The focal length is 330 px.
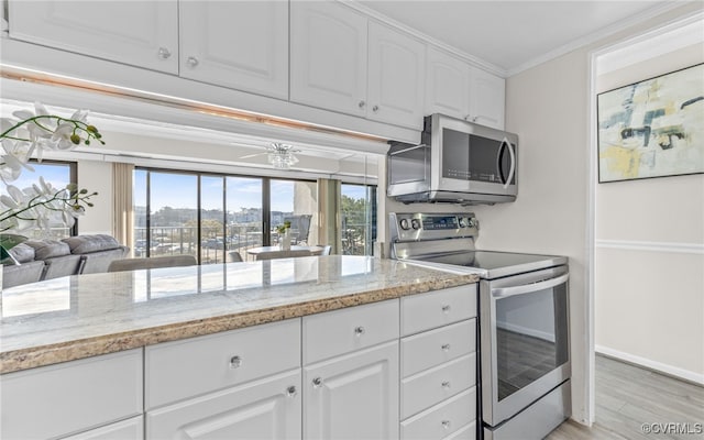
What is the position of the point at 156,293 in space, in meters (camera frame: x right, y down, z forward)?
(-0.68, 0.25, 1.13)

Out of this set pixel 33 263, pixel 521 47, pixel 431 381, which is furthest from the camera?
pixel 33 263

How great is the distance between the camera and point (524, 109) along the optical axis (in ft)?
7.15

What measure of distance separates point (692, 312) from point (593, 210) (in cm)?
124

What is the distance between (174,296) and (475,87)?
2029 mm

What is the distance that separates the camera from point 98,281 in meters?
1.35

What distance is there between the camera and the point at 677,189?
7.56ft

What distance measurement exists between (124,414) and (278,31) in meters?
1.37

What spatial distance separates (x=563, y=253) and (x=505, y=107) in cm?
106

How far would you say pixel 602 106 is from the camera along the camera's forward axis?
2697 millimetres

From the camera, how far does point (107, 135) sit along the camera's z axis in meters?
4.45

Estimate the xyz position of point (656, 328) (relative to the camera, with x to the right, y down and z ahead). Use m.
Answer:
(2.26, 0.81, 2.42)

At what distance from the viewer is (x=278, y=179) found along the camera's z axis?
21.6 ft

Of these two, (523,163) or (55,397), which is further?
(523,163)

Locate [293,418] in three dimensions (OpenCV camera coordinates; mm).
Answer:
(-180, 606, 993)

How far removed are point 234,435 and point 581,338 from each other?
194 cm

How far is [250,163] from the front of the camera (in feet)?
18.2

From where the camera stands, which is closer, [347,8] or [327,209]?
[347,8]

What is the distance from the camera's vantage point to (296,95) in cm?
138

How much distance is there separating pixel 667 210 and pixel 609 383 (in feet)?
4.28

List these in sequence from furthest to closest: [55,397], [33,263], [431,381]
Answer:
1. [33,263]
2. [431,381]
3. [55,397]

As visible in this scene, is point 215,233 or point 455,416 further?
point 215,233

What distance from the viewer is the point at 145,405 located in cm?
79
